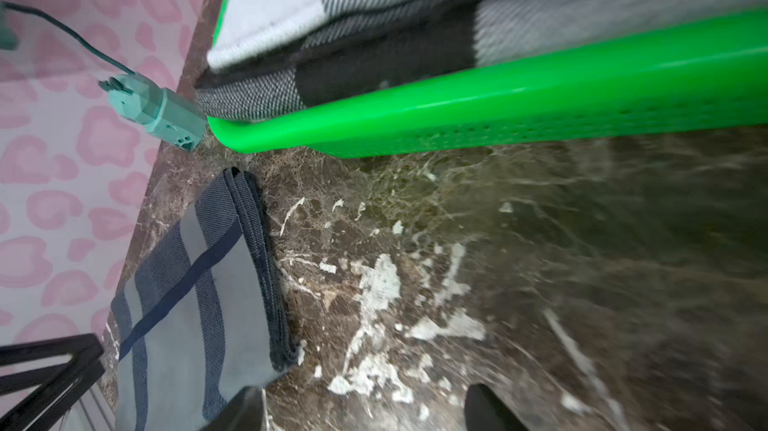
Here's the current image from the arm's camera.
Reaching the green basket at [682, 78] means the fingers travel 76 mm right, 90 mm up and 14 mm forward.
